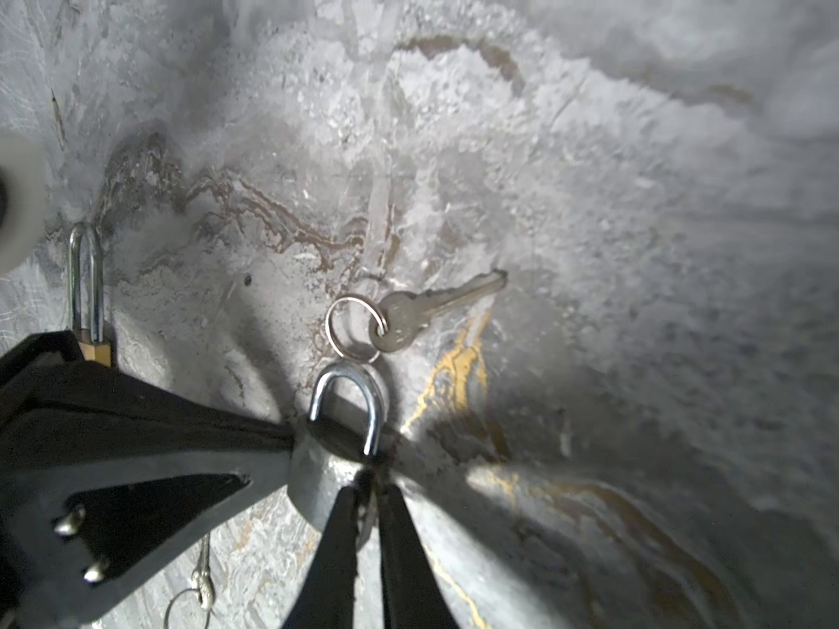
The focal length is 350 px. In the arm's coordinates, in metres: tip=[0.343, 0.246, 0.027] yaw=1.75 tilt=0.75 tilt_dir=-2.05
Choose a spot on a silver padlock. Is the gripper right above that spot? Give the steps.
Silver padlock: at (331, 462)
Where the gripper would land: (395, 479)
Offset right in the picture ≈ -0.015 m
Offset up in the picture ≈ 0.006 m
Picture right, in the arm's axes = (cos(yaw), sin(yaw)) = (cos(1.75), sin(1.75)) = (-0.178, 0.984)
Picture up, in the arm's axes = (-sin(yaw), cos(yaw)) = (-0.984, -0.178)
Move = offset right × picture right + offset up × picture up = -0.015 × (-0.178, 0.984) + 0.006 × (-0.984, -0.178) = (-0.003, -0.016) m
Goal = tip + move = (0.343, 0.246) + (-0.003, -0.016) = (0.340, 0.230) m
Length of the move = √((-0.003)² + (-0.016)²) = 0.016 m
Lined up (within 0.02 m)? 0.016 < 0.02, so yes
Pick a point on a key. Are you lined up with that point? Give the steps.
Key: at (408, 311)
Where the gripper would land: (395, 479)
Offset right in the picture ≈ 0.005 m
Offset up in the picture ≈ 0.049 m
Picture right, in the arm's axes = (cos(yaw), sin(yaw)) = (cos(1.75), sin(1.75)) = (-0.178, 0.984)
Picture up, in the arm's axes = (-sin(yaw), cos(yaw)) = (-0.984, -0.178)
Move = offset right × picture right + offset up × picture up = 0.005 × (-0.178, 0.984) + 0.049 × (-0.984, -0.178) = (-0.049, -0.004) m
Goal = tip + move = (0.343, 0.246) + (-0.049, -0.004) = (0.294, 0.242) m
Length of the move = √((-0.049)² + (-0.004)²) = 0.049 m
Lined up (within 0.02 m)? 0.049 ≥ 0.02, so no
